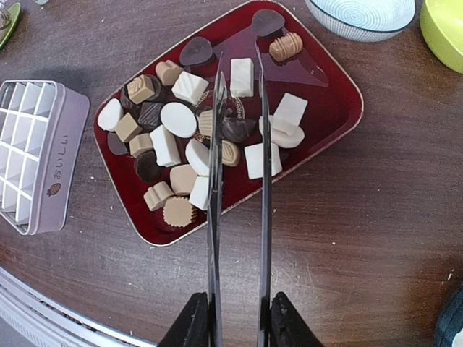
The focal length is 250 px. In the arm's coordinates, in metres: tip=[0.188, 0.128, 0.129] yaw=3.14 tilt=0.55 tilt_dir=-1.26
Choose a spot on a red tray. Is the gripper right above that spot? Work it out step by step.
Red tray: pixel (312, 76)
Going straight down, the gripper lands at: (263, 247)
Offset right in the picture ≈ 0.053 m
Offset up in the picture ≈ 0.157 m
Picture right, in the arm's axes = (cos(yaw), sin(yaw)) = (cos(3.14), sin(3.14)) = (-1.000, 0.002)
Picture up, in the arm's axes = (-sin(yaw), cos(yaw)) = (-0.002, -1.000)
Move = offset right × picture right + offset up × picture up = 0.053 × (-1.000, 0.002) + 0.157 × (-0.002, -1.000) = (-0.053, -0.157) m
Goal = tip + move = (0.188, 0.128) + (-0.053, -0.157) = (0.135, -0.029) m
Distance to move = √((-0.053)² + (-0.157)²) = 0.166 m
Lined up (within 0.02 m)? 0.166 ≥ 0.02, so no
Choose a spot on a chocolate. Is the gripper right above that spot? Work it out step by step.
Chocolate: pixel (268, 21)
Going straight down, the gripper lands at: (263, 247)
Offset right in the picture ≈ 0.016 m
Offset up in the picture ≈ 0.212 m
Picture right, in the arm's axes = (cos(yaw), sin(yaw)) = (cos(3.14), sin(3.14)) = (-1.000, 0.002)
Picture up, in the arm's axes = (-sin(yaw), cos(yaw)) = (-0.002, -1.000)
Move = offset right × picture right + offset up × picture up = 0.016 × (-1.000, 0.002) + 0.212 × (-0.002, -1.000) = (-0.016, -0.212) m
Goal = tip + move = (0.188, 0.128) + (-0.016, -0.212) = (0.172, -0.084) m
Distance to move = √((-0.016)² + (-0.212)²) = 0.213 m
Lined up (within 0.02 m)? 0.213 ≥ 0.02, so no
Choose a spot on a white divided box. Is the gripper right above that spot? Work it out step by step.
White divided box: pixel (31, 105)
Going straight down, the gripper lands at: (263, 247)
Offset right in the picture ≈ -0.293 m
Offset up in the picture ≈ 0.165 m
Picture right, in the arm's axes = (cos(yaw), sin(yaw)) = (cos(3.14), sin(3.14)) = (-1.000, 0.002)
Picture up, in the arm's axes = (-sin(yaw), cos(yaw)) = (-0.002, -1.000)
Move = offset right × picture right + offset up × picture up = -0.293 × (-1.000, 0.002) + 0.165 × (-0.002, -1.000) = (0.293, -0.166) m
Goal = tip + move = (0.188, 0.128) + (0.293, -0.166) = (0.481, -0.038) m
Distance to move = √(0.293² + (-0.166)²) = 0.337 m
Lined up (within 0.02 m)? 0.337 ≥ 0.02, so no
